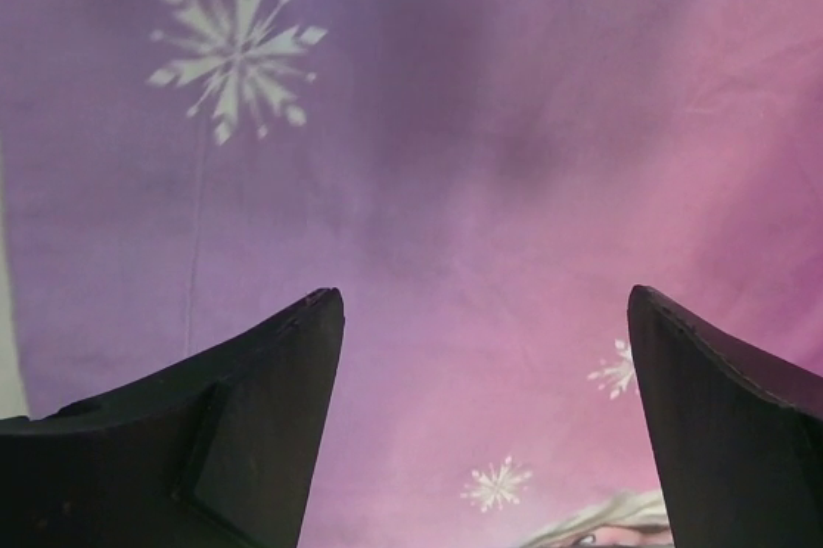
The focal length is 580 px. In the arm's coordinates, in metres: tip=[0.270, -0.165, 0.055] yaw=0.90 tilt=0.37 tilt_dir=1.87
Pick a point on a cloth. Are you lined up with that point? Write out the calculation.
Cloth: pixel (487, 168)
Spot straight below the gripper: (458, 226)
Error right in the image ≈ 0.009 m
Error up in the image ≈ 0.019 m
Image right, in the arm's axes = (cos(yaw), sin(yaw)) = (cos(0.90), sin(0.90)) = (0.622, 0.783)
Image up, in the arm's axes = (-sin(yaw), cos(yaw)) = (-0.783, 0.622)
Move = error right × image right + error up × image up = 0.009 × (0.622, 0.783) + 0.019 × (-0.783, 0.622) = (-0.009, 0.019) m
Goal = tip + move = (0.270, -0.165) + (-0.009, 0.019) = (0.261, -0.146) m
Length of the move = √((-0.009)² + 0.019²) = 0.021 m
Lined up (within 0.02 m)? 0.021 ≥ 0.02, so no
